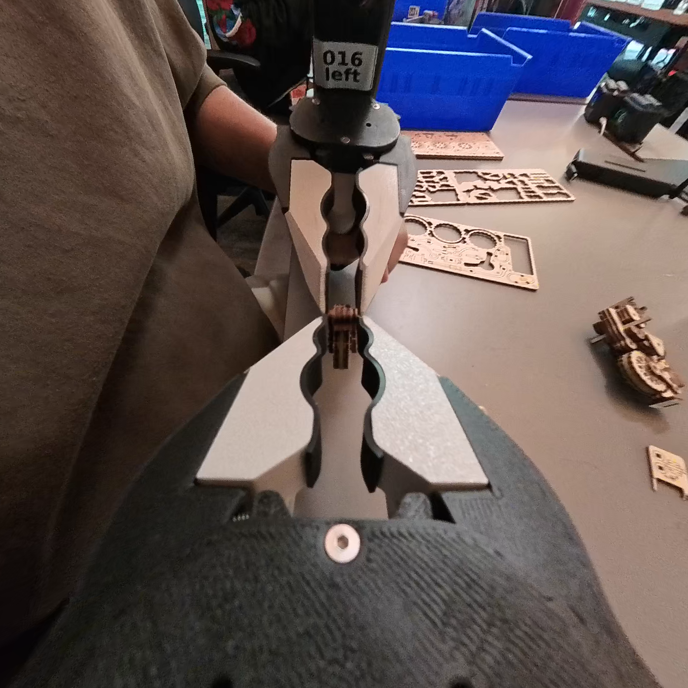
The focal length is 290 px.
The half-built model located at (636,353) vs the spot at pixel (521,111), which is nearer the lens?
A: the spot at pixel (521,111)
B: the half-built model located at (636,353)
B
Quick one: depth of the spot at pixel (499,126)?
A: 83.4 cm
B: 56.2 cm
B
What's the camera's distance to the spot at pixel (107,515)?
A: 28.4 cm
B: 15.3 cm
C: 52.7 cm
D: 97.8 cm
B
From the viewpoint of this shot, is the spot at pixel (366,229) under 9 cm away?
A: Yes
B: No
B
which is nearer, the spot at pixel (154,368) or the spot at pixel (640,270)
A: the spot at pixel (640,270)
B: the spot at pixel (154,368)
B
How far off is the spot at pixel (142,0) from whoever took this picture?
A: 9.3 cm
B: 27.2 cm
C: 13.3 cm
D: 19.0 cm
D
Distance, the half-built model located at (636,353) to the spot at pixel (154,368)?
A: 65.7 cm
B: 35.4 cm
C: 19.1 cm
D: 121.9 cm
B
